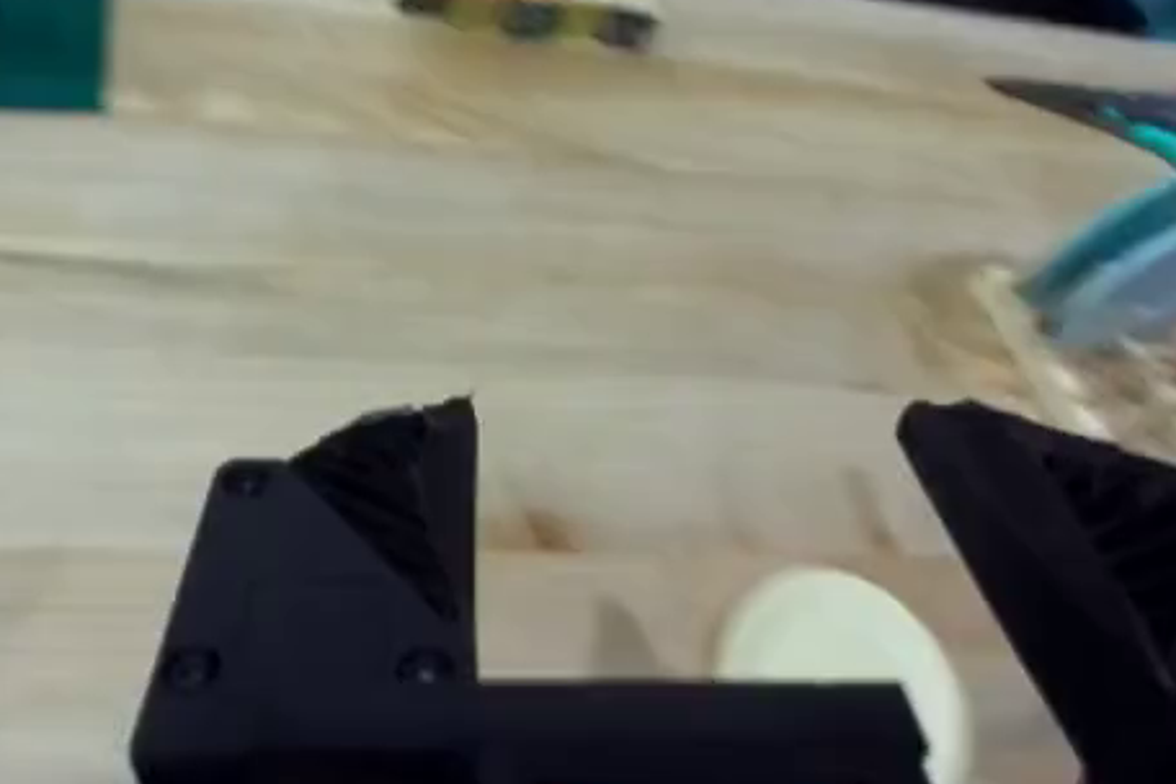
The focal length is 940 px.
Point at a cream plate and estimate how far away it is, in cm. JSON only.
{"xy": [844, 651], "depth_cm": 42.3}
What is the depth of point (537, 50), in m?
0.567
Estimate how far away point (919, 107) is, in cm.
61.9
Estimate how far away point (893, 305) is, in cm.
53.0
